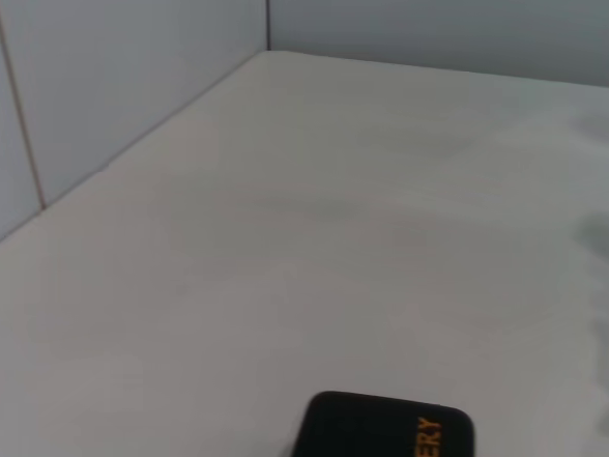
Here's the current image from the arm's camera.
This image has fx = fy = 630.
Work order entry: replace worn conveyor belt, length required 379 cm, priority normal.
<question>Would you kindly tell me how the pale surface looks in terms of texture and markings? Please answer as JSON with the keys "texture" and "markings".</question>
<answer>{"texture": "smooth", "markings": "faint, blurry darker patches"}</answer>
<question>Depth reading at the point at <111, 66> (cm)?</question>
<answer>The camera is 43.0 cm from the point at <111, 66>.</answer>
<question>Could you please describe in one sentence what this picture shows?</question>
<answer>A black, rounded-corner object with orange lettering is partly visible at the bottom edge, lying on a pale, smooth surface bordered by light grey walls or panels.</answer>
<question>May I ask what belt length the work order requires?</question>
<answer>379 cm</answer>
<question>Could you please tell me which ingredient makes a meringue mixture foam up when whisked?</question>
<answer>Egg whites</answer>
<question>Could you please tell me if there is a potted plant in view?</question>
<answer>No, there isn't.</answer>
